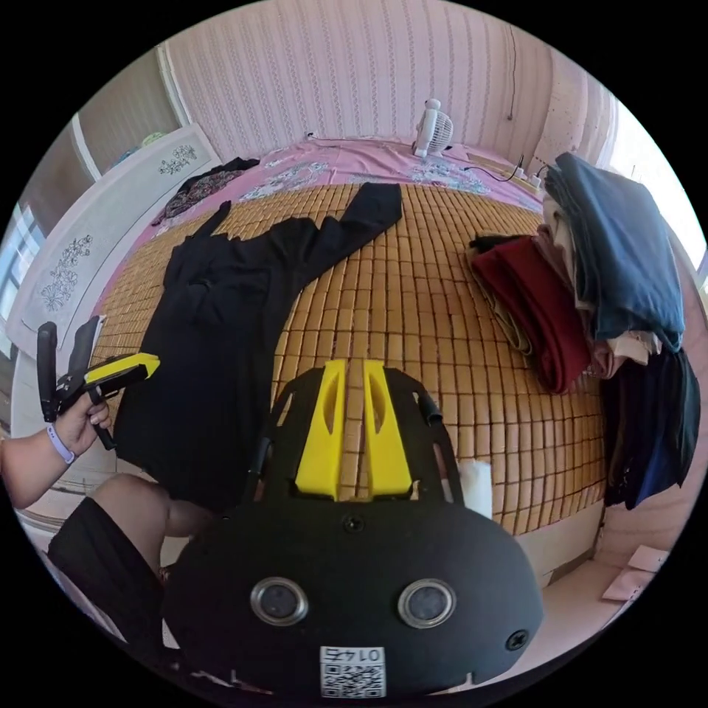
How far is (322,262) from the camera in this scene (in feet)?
1.723

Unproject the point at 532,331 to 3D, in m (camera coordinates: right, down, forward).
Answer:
(0.384, -0.060, 0.345)

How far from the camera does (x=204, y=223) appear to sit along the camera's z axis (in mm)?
766

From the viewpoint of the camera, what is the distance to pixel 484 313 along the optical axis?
0.435 meters

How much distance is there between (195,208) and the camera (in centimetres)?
97.1

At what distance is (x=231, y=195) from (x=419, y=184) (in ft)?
3.685

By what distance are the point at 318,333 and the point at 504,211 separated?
3.313 feet

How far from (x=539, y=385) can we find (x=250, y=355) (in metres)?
0.662

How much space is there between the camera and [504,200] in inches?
27.50

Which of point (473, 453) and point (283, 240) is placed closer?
point (473, 453)

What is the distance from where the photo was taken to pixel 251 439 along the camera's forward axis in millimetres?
363

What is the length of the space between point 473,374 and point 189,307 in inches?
29.98

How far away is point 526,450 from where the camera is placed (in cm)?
30.9

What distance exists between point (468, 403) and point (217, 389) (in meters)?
0.534

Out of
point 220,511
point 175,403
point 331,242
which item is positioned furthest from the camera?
point 331,242

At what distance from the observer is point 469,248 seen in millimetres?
504

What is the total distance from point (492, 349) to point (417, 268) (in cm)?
28.1

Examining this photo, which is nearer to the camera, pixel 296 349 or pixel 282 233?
pixel 296 349

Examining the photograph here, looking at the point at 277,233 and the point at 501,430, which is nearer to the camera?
the point at 501,430

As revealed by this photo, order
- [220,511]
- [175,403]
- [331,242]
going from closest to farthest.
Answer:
[220,511] < [175,403] < [331,242]

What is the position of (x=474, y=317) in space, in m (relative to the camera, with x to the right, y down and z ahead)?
(0.284, -0.098, 0.432)

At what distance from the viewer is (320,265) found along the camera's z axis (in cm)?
52.3

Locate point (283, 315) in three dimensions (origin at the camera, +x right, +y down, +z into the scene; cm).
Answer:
(-16.8, -10.6, 47.4)
